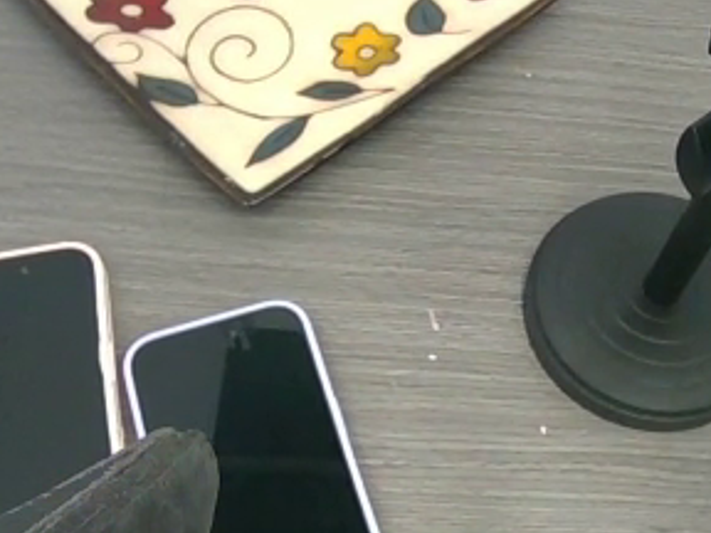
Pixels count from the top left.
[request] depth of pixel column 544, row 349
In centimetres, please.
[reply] Close to 39.5 cm.
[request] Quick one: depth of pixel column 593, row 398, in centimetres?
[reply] It's roughly 38.1 cm from the lens.
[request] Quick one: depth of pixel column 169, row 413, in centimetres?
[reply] Depth: 38.6 cm.
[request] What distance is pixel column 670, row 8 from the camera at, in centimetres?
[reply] Close to 49.8 cm.
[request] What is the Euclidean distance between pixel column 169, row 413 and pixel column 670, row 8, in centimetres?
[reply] Approximately 32.4 cm.
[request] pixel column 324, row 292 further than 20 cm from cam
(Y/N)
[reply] Y
